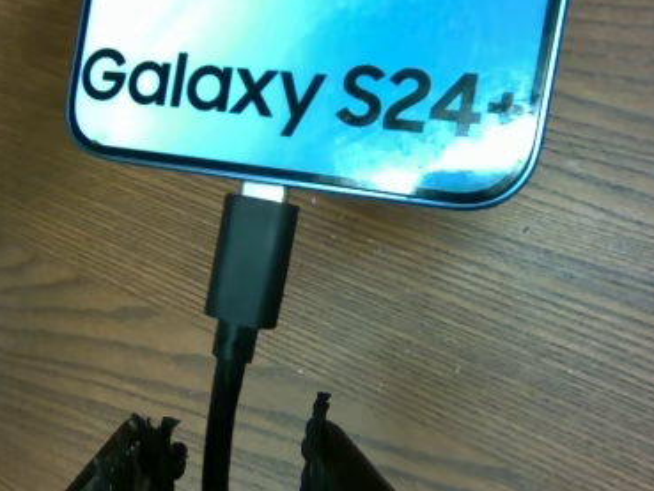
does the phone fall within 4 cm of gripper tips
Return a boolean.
false
